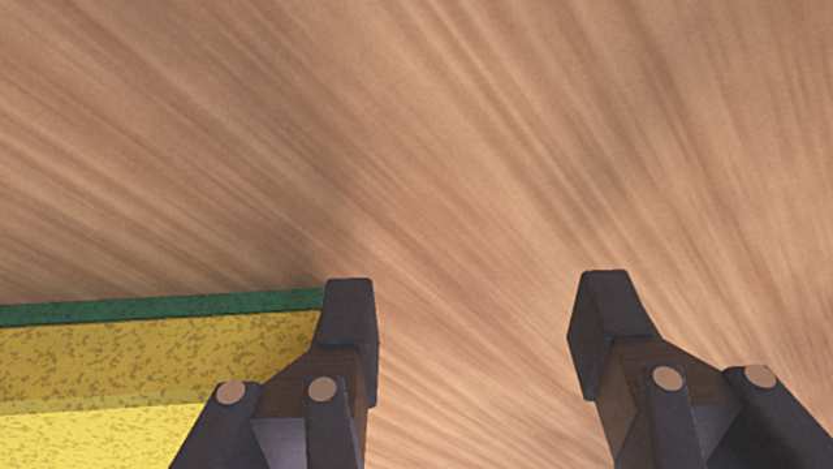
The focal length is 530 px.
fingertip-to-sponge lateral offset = 7 cm to the left
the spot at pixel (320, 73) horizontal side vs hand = Left
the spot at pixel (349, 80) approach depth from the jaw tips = 1 cm
